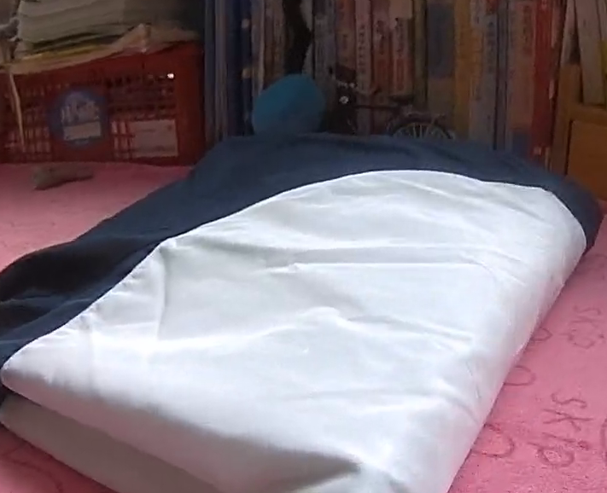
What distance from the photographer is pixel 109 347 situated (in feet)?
0.746

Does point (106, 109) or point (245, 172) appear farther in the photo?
point (106, 109)

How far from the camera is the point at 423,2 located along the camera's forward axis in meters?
0.607

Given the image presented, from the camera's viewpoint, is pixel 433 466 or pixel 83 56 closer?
pixel 433 466

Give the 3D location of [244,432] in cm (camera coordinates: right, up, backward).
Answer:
(-1.7, -5.2, -17.3)

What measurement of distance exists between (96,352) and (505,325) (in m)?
0.153

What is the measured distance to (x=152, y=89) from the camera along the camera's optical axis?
0.695 m

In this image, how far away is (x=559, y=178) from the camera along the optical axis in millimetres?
403

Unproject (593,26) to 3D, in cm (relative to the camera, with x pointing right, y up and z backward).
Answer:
(27.5, 23.0, -55.7)

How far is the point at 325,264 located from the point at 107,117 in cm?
55.8

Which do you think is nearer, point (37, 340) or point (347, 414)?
point (347, 414)

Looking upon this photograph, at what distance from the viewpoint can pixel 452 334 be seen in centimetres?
21.0

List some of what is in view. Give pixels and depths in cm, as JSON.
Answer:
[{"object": "folded garment", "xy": [294, 356], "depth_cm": 20.4}, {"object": "books", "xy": [446, 32], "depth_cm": 61.5}]

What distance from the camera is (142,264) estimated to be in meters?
0.286

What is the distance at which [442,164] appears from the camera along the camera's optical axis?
0.354m

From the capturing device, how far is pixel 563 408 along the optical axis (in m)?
0.255

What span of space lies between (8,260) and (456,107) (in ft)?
1.435

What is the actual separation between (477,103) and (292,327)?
18.19 inches
